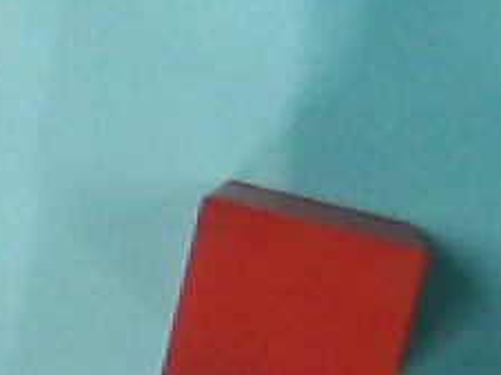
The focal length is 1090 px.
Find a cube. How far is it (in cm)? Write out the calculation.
Location: (298, 300)
Opposite edges: (180, 294), (402, 349)
Span in pixels = √((402 − 180)² + (349 − 294)²) = 229 px
True span ≈ 3.4 cm
Distance = focal length × true span / span in pixels = 1090 × 3.4 / 229 = 16.2 cm
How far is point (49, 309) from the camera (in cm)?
21.0
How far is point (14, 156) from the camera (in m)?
0.209
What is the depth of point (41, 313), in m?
0.210
